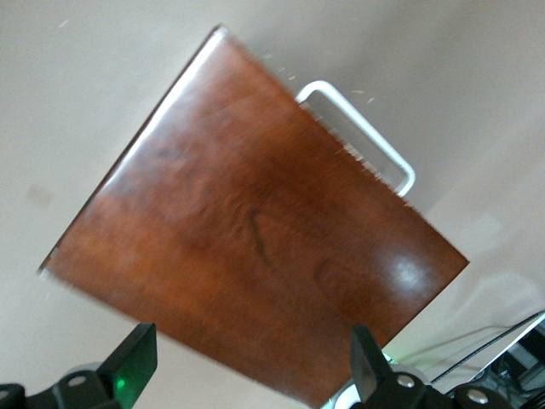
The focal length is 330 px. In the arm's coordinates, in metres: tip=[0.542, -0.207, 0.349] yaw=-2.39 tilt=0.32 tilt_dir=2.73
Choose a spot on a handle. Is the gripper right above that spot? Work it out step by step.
Handle: at (322, 87)
Going straight down, the gripper lands at: (241, 218)
Error right in the picture ≈ 0.130 m
Error up in the picture ≈ 0.102 m
Picture right, in the arm's axes = (cos(yaw), sin(yaw)) = (cos(-2.39), sin(-2.39)) = (-0.731, -0.683)
Picture up, in the arm's axes = (-sin(yaw), cos(yaw)) = (0.683, -0.731)
Move = error right · picture right + error up · picture up = 0.130 · (-0.731, -0.683) + 0.102 · (0.683, -0.731) = (-0.025, -0.163) m
New position = tip + move = (0.542, -0.207) + (-0.025, -0.163) = (0.517, -0.370) m
Distance to move = √((-0.025)² + (-0.163)²) = 0.165 m
Lined up (within 0.02 m)? 0.165 ≥ 0.02, so no
